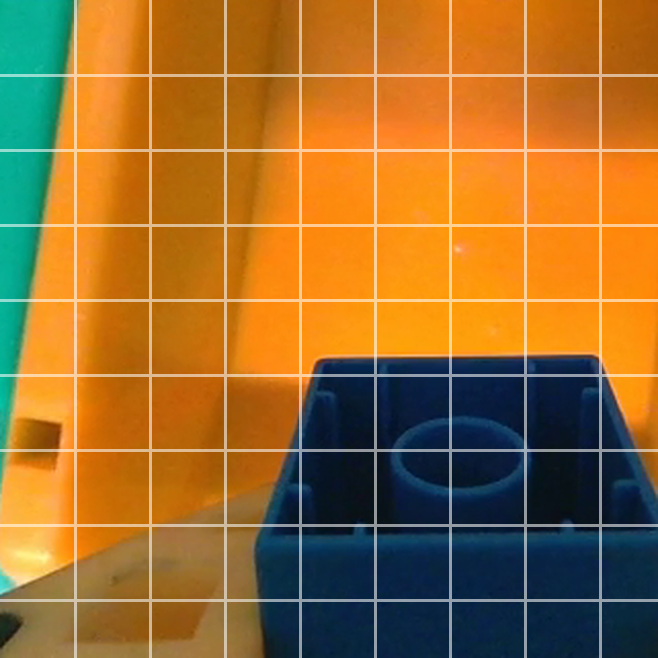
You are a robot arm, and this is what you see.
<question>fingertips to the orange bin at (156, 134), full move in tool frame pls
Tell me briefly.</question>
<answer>46 millimetres left, 31 millimetres up and 47 millimetres forward.</answer>
